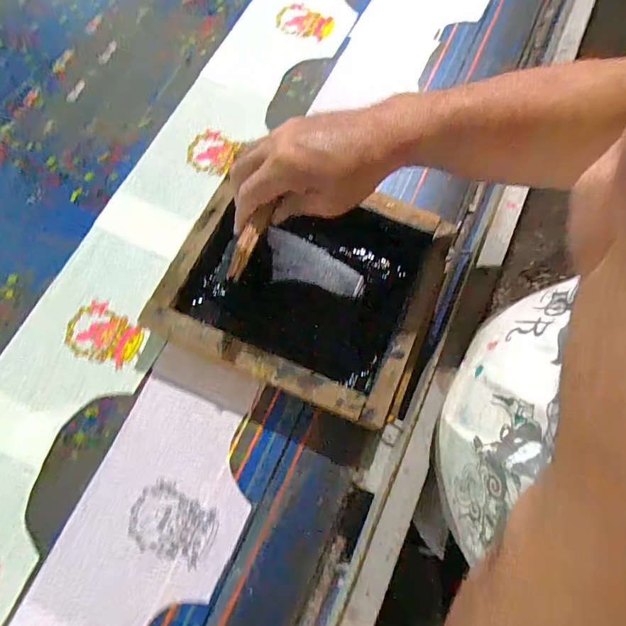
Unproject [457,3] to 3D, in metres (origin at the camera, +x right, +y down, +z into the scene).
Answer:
(0.364, -0.780, 1.057)

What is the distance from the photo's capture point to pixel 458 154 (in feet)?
1.158

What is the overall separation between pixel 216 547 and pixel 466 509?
0.231 m

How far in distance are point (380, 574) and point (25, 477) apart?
35.6 cm

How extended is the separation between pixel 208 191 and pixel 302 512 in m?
0.387

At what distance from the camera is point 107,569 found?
388 mm

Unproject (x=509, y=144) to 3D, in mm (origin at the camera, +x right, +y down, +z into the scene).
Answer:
(165, -141, 352)

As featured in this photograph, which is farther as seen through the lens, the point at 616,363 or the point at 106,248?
the point at 106,248

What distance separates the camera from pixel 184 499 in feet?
1.346

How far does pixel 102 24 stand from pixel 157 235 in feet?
1.150

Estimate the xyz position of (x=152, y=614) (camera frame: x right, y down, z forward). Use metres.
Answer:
(-0.144, 0.271, 0.378)

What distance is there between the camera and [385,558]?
1.296 feet

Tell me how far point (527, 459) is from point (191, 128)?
0.533 meters

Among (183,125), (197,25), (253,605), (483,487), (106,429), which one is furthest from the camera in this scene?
(197,25)

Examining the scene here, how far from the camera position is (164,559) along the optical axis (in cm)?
39.2

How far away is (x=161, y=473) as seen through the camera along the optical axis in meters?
0.416

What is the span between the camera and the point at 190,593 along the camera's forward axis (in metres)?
0.383

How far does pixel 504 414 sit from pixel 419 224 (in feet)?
0.737

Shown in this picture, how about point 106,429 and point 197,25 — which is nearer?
point 106,429

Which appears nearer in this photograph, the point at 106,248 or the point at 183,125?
the point at 106,248

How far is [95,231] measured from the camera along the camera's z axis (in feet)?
1.600

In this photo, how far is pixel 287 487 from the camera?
0.420 m

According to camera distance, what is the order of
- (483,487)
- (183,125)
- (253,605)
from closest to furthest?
(483,487) → (253,605) → (183,125)
